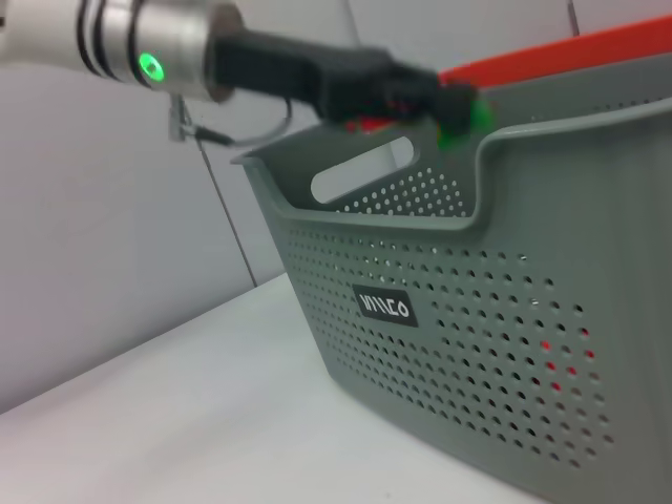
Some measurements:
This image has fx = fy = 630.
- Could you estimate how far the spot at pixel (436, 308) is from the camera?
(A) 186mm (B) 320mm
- (B)
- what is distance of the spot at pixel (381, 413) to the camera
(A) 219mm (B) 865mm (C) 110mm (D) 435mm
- (D)
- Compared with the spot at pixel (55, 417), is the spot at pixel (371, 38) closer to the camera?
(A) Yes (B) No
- (B)
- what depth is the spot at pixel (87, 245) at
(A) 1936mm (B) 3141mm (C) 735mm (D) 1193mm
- (C)
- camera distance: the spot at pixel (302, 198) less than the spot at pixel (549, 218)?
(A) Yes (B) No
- (B)
